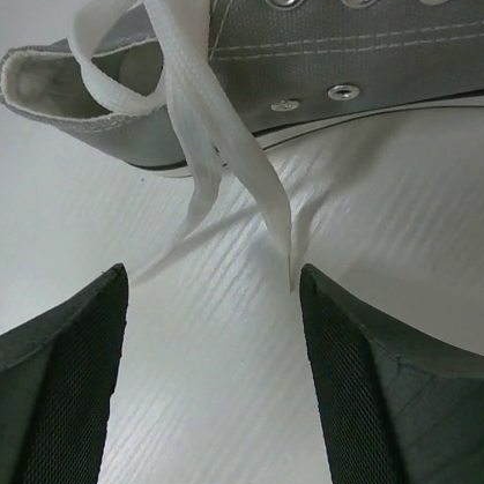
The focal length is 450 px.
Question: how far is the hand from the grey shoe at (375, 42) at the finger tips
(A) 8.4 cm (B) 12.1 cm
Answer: A

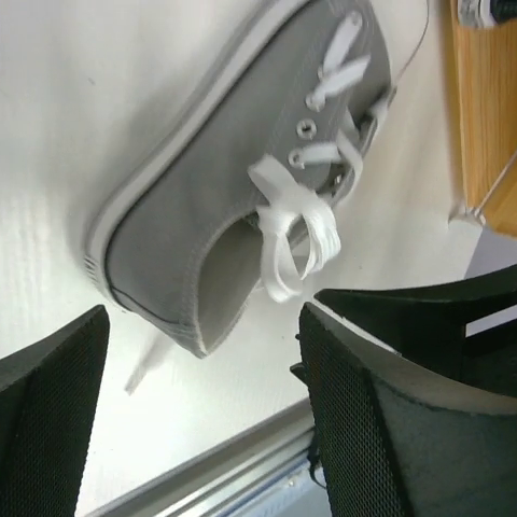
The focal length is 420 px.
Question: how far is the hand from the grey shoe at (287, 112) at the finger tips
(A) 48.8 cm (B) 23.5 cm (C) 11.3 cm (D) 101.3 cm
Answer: C

